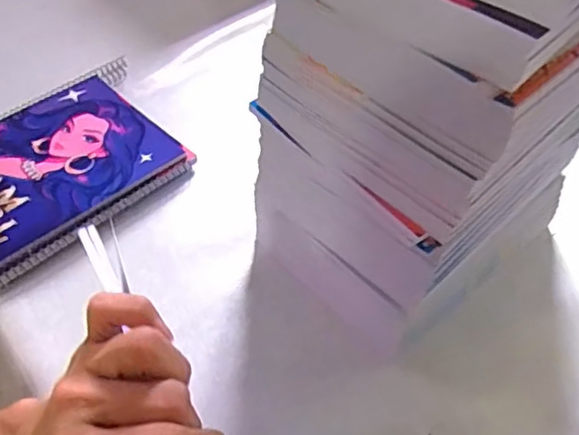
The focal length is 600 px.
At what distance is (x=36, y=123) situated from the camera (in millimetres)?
537

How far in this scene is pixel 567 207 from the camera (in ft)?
1.726

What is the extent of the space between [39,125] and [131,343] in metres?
0.373

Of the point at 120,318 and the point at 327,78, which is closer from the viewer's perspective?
the point at 120,318

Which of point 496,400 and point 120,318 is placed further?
point 496,400

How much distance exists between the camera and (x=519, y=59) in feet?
0.794

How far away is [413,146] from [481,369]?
0.644 ft

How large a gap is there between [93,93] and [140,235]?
0.175 m

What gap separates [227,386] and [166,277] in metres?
0.095

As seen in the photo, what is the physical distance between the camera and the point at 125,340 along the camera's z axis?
233 millimetres

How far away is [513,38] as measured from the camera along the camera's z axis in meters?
0.238

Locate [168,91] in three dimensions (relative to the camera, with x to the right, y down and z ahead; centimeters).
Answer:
(-12.2, -12.7, 59.6)

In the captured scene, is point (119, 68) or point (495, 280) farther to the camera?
point (119, 68)

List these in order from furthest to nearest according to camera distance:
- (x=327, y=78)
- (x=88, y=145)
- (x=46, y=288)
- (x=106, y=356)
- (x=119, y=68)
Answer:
(x=119, y=68), (x=88, y=145), (x=46, y=288), (x=327, y=78), (x=106, y=356)

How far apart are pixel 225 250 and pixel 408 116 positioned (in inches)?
8.78

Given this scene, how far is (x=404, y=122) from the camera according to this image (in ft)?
1.009

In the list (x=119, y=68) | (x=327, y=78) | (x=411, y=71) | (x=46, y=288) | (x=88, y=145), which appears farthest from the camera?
(x=119, y=68)

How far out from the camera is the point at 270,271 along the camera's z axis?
47.5 cm

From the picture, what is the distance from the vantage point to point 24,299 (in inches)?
17.40

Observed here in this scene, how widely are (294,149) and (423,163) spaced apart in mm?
109

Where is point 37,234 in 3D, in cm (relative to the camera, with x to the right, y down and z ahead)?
(-19.7, 1.3, 45.9)

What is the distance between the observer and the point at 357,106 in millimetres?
324

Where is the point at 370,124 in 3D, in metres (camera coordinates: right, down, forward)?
(0.043, -0.050, 0.327)
